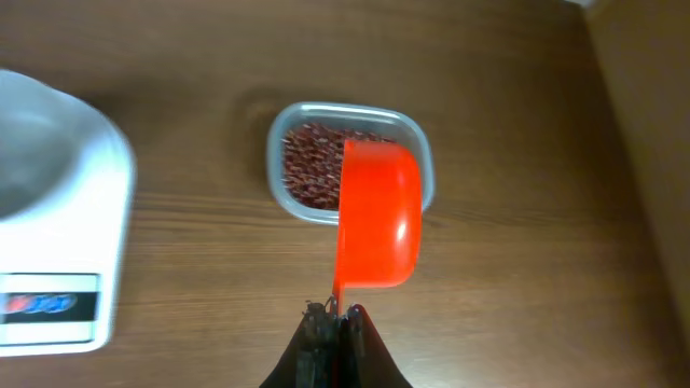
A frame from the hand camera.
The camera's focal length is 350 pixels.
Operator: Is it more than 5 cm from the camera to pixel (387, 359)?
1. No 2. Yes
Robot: 2
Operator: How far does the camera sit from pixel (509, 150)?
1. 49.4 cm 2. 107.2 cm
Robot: 1
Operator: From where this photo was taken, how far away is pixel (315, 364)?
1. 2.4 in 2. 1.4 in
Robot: 1
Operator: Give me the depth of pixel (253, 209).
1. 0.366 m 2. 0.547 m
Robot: 1
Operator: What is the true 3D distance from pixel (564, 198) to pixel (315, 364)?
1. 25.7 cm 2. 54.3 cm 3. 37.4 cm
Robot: 2
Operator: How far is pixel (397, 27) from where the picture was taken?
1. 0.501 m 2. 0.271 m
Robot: 1
